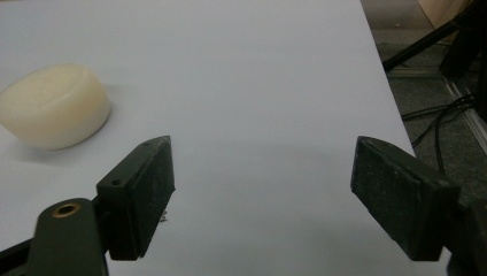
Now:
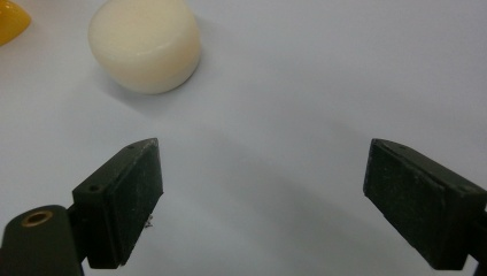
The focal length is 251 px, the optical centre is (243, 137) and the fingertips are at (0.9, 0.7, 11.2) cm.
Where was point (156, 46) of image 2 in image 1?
[59, 98]
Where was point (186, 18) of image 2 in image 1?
[86, 75]
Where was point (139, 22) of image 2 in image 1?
[43, 86]
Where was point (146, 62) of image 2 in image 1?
[50, 112]
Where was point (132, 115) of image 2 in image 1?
[47, 170]
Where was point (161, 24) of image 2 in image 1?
[63, 83]
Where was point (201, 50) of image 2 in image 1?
[110, 104]
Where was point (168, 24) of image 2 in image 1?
[69, 81]
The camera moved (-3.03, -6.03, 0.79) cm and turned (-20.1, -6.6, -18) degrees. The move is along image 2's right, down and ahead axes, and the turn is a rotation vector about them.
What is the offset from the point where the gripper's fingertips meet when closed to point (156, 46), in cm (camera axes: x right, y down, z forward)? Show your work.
Match in image 1: (59, 98)
Lens distortion: small
Without the rotation = (59, 98) rotated by (20.1, 6.6, 18) degrees = (111, -52)
Shift in y = -52 − 46 = -98 px
Pixels from centre = -52 − 137 = -189 px
Depth = (focal length × move down − pixels from centre × move ahead) ÷ shift = (251 × (-6.03) − (-189) × 0.79) ÷ (-98) = (-1513.53 − (-149.31)) ÷ (-98) = -1364.22 ÷ (-98) = 13.9 cm
Right of the camera = (x − centre x) × depth ÷ focal length = (156 − 243) × 13.9 ÷ 251 = -4.8 cm
Down from the camera = (y − centre y) × depth ÷ focal length = (46 − 137) × 13.9 ÷ 251 = -5.0 cm
Offset = (right, down, depth) − fingertips = (-4.8, -5.0, 13.9) − (0.9, 0.7, 11.2) = (-5.7, -5.7, 2.7) cm
Between the fingers? no
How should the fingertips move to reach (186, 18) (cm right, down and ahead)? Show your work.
Match in image 1: (86, 75)
Lens distortion: small
Without the rotation = (86, 75) rotated by (20.1, 6.6, 18) degrees = (141, -74)
Shift in y = -74 − 18 = -92 px
Pixels from centre = -74 − 137 = -211 px
Depth = (focal length × move down − pixels from centre × move ahead) ÷ shift = (251 × (-6.03) − (-211) × 0.79) ÷ (-92) = (-1513.53 − (-166.69)) ÷ (-92) = -1346.84 ÷ (-92) = 14.6 cm
Right of the camera = (x − centre x) × depth ÷ focal length = (186 − 243) × 14.6 ÷ 251 = -3.3 cm
Down from the camera = (y − centre y) × depth ÷ focal length = (18 − 137) × 14.6 ÷ 251 = -6.9 cm
Offset = (right, down, depth) − fingertips = (-3.3, -6.9, 14.6) − (0.9, 0.7, 11.2) = (-4.2, -7.6, 3.4) cm
Between the fingers? no
